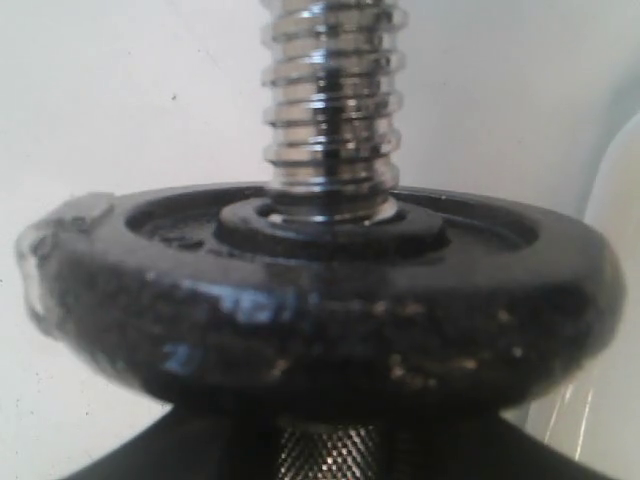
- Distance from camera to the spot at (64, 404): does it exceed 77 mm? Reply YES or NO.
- YES
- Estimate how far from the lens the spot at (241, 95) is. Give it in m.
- ~0.156 m
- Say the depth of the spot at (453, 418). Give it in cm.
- ~7.3 cm
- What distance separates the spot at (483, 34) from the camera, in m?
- ~0.143 m
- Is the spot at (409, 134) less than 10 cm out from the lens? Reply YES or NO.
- NO
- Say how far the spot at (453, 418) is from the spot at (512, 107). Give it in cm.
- ~10.1 cm
